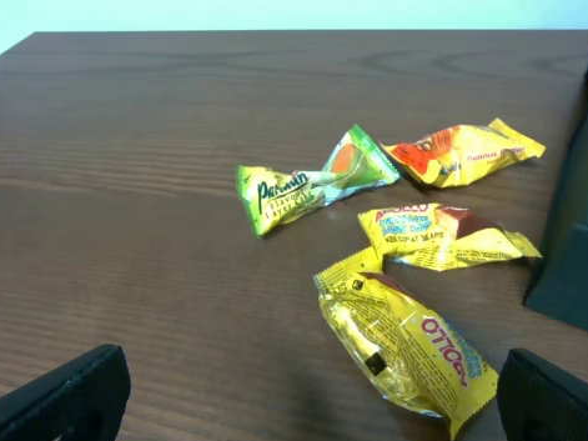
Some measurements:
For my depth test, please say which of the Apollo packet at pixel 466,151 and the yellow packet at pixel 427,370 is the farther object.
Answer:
the Apollo packet
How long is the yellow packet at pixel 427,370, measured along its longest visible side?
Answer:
about 10.5 centimeters
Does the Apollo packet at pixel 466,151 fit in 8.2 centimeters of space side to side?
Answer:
yes
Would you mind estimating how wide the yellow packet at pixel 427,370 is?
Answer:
about 5.0 centimeters
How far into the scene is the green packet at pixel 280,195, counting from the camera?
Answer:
about 29.3 centimeters
